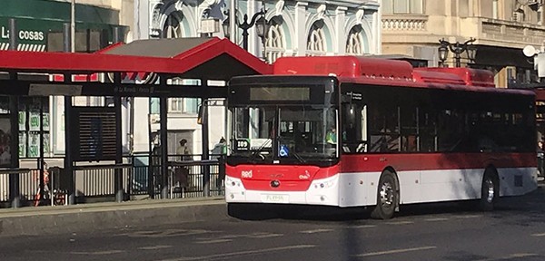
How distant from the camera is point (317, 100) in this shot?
24.8 meters

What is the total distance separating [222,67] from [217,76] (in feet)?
2.27

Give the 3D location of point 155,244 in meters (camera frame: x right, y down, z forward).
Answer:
(-1.79, 1.75, 20.25)

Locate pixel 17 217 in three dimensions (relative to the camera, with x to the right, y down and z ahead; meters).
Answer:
(-4.37, 1.50, 22.64)

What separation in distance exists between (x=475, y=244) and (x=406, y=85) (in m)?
7.40

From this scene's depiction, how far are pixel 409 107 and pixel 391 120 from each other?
87 cm

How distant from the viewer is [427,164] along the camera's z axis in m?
27.7

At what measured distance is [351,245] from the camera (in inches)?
793

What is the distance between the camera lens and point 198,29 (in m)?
39.2

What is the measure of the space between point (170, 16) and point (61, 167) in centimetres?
1127

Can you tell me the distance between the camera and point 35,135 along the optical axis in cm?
3053

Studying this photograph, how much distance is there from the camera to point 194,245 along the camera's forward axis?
1992cm

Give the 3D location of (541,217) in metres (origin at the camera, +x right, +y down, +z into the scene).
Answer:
(5.63, 1.81, 27.62)

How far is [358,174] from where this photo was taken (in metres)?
25.2

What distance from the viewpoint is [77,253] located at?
61.5ft

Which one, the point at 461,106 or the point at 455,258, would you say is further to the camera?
the point at 461,106

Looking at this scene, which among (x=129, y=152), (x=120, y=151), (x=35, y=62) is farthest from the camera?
(x=129, y=152)

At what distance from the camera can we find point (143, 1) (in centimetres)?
3694

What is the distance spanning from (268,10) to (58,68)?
63.3 ft

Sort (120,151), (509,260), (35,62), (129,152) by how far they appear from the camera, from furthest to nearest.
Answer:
(129,152) > (120,151) > (35,62) > (509,260)

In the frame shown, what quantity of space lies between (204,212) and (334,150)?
11.6ft

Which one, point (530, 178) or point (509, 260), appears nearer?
point (509, 260)
